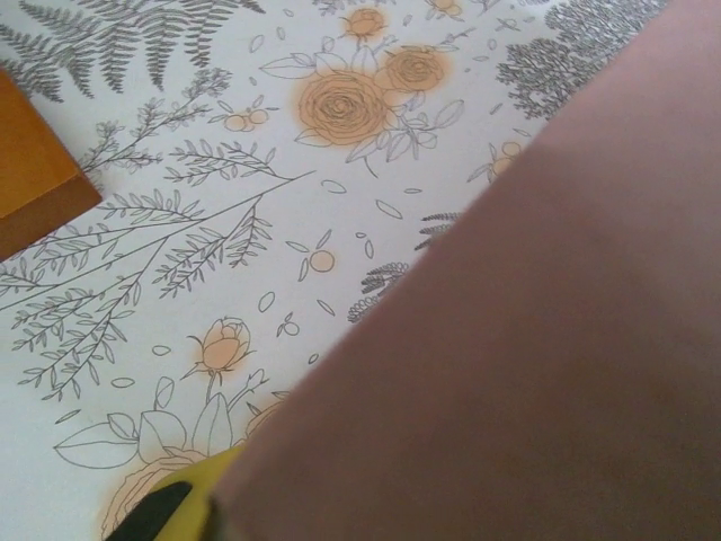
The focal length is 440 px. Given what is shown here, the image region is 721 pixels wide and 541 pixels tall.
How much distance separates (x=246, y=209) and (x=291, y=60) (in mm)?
84

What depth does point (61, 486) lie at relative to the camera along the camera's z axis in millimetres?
135

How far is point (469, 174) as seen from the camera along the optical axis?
0.615 feet

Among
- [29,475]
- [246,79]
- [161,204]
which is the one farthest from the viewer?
[246,79]

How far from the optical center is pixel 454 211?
18.0cm

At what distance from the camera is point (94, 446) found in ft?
0.458

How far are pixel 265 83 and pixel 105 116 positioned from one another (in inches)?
2.82

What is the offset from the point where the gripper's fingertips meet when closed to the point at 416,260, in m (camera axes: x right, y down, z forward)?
(0.018, -0.038, 0.076)

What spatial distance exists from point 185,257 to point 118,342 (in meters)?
0.038

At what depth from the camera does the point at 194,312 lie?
0.158 metres

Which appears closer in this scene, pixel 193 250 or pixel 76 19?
pixel 193 250

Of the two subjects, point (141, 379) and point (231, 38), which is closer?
point (141, 379)

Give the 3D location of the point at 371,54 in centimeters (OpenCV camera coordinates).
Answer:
(0.3, -10.6, 21.3)

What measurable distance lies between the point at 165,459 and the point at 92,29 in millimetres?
204

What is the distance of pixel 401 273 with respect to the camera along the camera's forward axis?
168mm

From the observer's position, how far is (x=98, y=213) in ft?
0.566

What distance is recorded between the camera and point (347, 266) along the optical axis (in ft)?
0.552

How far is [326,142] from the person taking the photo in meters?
0.191

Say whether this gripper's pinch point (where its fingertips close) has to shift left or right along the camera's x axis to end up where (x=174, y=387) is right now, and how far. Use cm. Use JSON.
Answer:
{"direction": "left", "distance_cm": 6.6}

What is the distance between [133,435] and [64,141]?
128 millimetres

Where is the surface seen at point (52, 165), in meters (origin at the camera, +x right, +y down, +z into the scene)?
(-0.115, -0.039, 0.159)

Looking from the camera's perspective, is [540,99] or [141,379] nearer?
[141,379]

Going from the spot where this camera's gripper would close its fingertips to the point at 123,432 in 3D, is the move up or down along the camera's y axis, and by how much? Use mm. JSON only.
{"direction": "down", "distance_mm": 18}

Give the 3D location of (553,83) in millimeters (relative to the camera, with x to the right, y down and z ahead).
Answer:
(92, -91, 211)

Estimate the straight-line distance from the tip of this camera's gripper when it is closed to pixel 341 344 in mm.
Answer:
62

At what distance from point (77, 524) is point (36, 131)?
0.139 metres

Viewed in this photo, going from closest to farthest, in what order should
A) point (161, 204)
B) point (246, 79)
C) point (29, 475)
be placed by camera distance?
point (29, 475)
point (161, 204)
point (246, 79)
